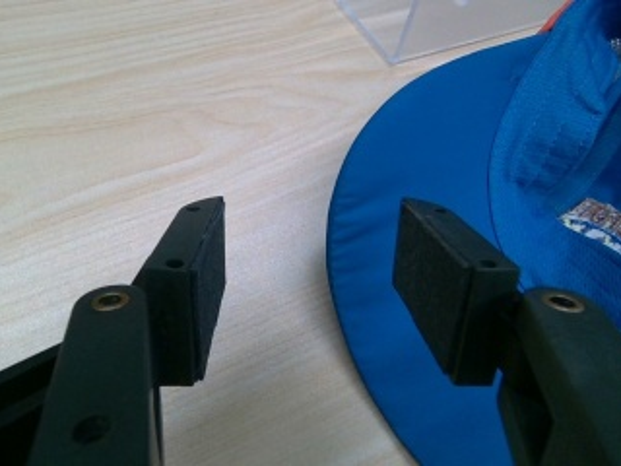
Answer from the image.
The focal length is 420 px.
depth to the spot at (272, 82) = 19.7 centimetres.
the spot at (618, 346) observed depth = 6.4 centimetres.
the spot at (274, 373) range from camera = 13.1 centimetres.
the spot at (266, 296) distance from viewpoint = 14.4 centimetres.
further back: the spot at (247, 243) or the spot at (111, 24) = The spot at (111, 24).
